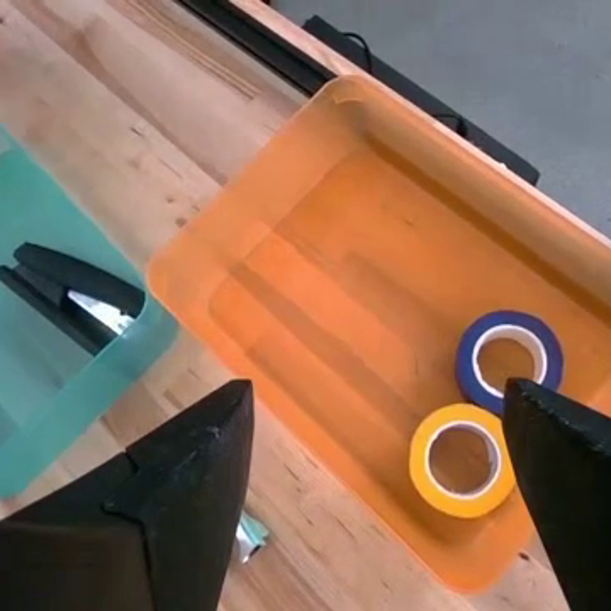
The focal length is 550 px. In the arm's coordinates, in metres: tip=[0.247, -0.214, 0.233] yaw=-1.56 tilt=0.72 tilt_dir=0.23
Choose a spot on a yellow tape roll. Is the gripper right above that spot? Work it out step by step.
Yellow tape roll: at (464, 459)
Where the gripper would land: (423, 467)
Offset right in the image ≈ 0.024 m
Offset up in the image ≈ 0.007 m
Image right, in the arm's axes = (cos(yaw), sin(yaw)) = (cos(-1.56), sin(-1.56)) = (0.011, -1.000)
Image up, in the arm's axes = (-sin(yaw), cos(yaw)) = (1.000, 0.011)
Move = offset right * image right + offset up * image up = 0.024 * (0.011, -1.000) + 0.007 * (1.000, 0.011) = (0.007, -0.024) m
New position = tip + move = (0.247, -0.214) + (0.007, -0.024) = (0.254, -0.238) m
Length of the move = sqrt(0.007^2 + (-0.024)^2) = 0.025 m
Lined up (within 0.02 m)? 0.025 >= 0.02, so no
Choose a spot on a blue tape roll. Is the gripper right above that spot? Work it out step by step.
Blue tape roll: at (510, 358)
Where the gripper would land: (423, 467)
Offset right in the image ≈ 0.056 m
Offset up in the image ≈ 0.067 m
Image right, in the arm's axes = (cos(yaw), sin(yaw)) = (cos(-1.56), sin(-1.56)) = (0.011, -1.000)
Image up, in the arm's axes = (-sin(yaw), cos(yaw)) = (1.000, 0.011)
Move = offset right * image right + offset up * image up = 0.056 * (0.011, -1.000) + 0.067 * (1.000, 0.011) = (0.068, -0.055) m
New position = tip + move = (0.247, -0.214) + (0.068, -0.055) = (0.315, -0.269) m
Length of the move = sqrt(0.068^2 + (-0.055)^2) = 0.087 m
Lined up (within 0.02 m)? 0.087 >= 0.02, so no
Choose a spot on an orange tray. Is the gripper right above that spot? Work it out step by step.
Orange tray: at (292, 296)
Where the gripper would land: (423, 467)
Offset right in the image ≈ -0.084 m
Offset up in the image ≈ 0.116 m
Image right, in the arm's axes = (cos(yaw), sin(yaw)) = (cos(-1.56), sin(-1.56)) = (0.011, -1.000)
Image up, in the arm's axes = (-sin(yaw), cos(yaw)) = (1.000, 0.011)
Move = offset right * image right + offset up * image up = -0.084 * (0.011, -1.000) + 0.116 * (1.000, 0.011) = (0.115, 0.085) m
New position = tip + move = (0.247, -0.214) + (0.115, 0.085) = (0.362, -0.129) m
Length of the move = sqrt(0.115^2 + 0.085^2) = 0.143 m
Lined up (within 0.02 m)? 0.143 >= 0.02, so no
